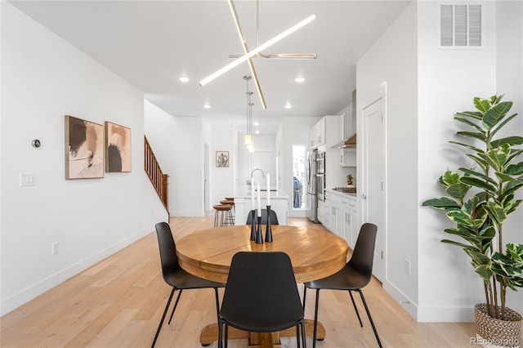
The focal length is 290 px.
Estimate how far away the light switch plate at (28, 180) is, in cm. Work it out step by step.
Opposite edges: (19, 180), (35, 180)
True size ~ 15.6 cm
Apparent size = 35 - 19 = 16 px
Depth = focal length * true size / apparent size = 290 * 15.6 / 16 = 282.8 cm
